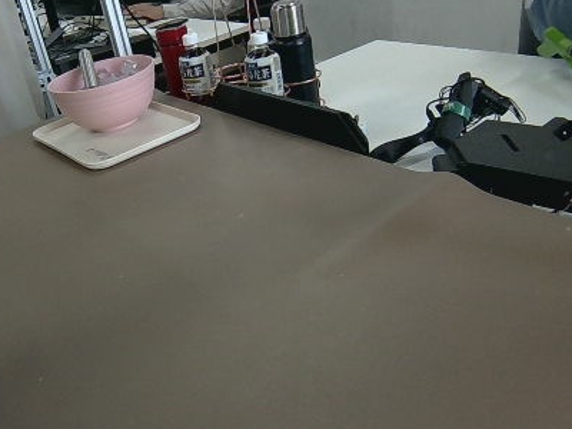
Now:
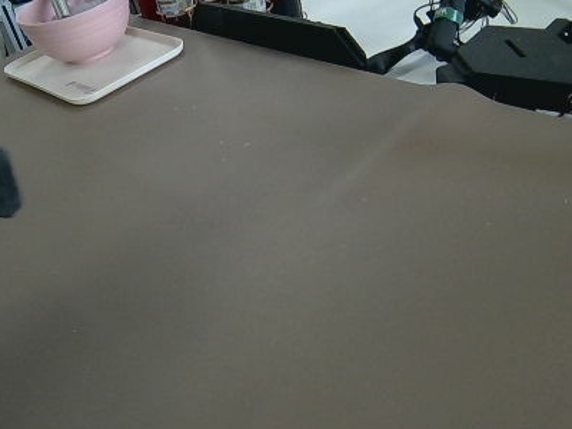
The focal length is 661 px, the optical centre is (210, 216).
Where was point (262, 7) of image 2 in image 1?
[280, 91]
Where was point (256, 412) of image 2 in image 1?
out of view
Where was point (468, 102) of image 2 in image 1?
[458, 190]
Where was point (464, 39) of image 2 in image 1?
[467, 132]
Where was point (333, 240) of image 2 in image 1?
[304, 311]
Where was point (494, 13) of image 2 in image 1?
[502, 111]
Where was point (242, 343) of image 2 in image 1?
[197, 403]
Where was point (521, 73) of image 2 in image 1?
[511, 165]
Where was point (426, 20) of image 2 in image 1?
[437, 114]
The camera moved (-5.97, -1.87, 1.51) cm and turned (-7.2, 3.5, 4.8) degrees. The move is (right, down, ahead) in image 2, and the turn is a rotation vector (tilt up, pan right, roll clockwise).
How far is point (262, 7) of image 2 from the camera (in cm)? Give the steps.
Same point in image 1: (280, 91)
Lens distortion: small
Corrected for the turn = (280, 91) rotated by (7.2, -3.5, -4.8) degrees = (226, -1)
Disparity in x = 226 − 262 = -36 px
Pixels from centre = 226 − 210 = 16 px
Depth = (focal length × move right − pixels from centre × move ahead) / disparity = (661 × (-5.97) − 16 × 1.51) / (-36) = (-3946.17 − 24.16) / (-36) = -3970.33 / (-36) = 110.3 cm
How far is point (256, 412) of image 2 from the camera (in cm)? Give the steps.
Same point in image 1: out of view, so can't triangulate
Depth ≈ 47.8 cm
